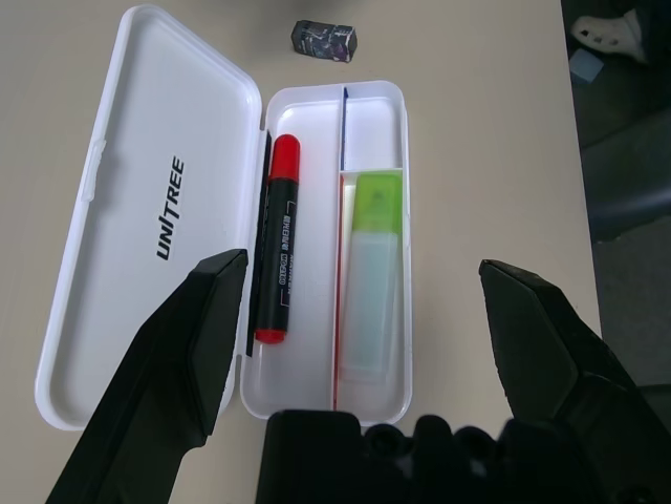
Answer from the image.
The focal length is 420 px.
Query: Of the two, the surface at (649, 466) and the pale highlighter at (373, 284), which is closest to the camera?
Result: The surface at (649, 466) is in front.
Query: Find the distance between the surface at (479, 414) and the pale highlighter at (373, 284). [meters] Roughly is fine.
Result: Looks like 0.08 meters.
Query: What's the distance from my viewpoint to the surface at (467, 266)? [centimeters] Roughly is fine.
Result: Maybe 22 centimeters.
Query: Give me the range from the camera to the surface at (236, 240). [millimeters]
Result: Approximately 233 millimeters.
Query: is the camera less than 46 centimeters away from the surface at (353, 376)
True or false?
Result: true
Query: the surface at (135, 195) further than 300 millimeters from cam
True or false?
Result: false
